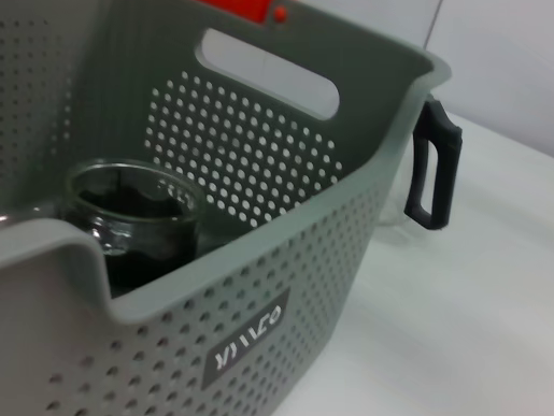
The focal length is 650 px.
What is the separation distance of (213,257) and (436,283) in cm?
36.5

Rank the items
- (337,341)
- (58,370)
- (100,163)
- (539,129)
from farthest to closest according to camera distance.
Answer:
(539,129) > (337,341) > (100,163) > (58,370)

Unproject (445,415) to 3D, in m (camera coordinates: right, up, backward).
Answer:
(0.105, -0.129, -0.404)

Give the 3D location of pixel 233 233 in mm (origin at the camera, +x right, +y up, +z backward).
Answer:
(-32, -19, -484)

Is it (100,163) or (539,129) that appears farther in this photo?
(539,129)

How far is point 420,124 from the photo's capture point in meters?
0.557

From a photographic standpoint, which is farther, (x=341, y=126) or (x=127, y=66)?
(x=127, y=66)

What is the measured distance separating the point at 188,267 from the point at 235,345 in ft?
0.217

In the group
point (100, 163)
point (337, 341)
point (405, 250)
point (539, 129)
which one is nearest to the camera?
point (100, 163)

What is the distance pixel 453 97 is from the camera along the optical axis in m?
0.959

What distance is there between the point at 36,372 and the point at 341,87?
0.284m

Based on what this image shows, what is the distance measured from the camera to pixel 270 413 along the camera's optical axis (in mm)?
349

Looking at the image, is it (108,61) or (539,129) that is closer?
(108,61)

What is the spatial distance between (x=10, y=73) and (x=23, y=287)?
1.017ft

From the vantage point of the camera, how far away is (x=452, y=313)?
1.649 feet

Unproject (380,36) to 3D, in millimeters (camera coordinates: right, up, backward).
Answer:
(60, 100, -384)

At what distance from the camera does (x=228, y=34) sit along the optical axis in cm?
44.2

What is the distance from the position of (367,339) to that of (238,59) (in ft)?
1.034

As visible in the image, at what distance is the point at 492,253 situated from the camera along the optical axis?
60.6cm

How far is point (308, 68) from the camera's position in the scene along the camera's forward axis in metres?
0.416

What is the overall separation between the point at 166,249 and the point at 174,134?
162 millimetres

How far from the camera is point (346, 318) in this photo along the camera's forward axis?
466mm

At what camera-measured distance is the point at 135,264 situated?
0.335 m
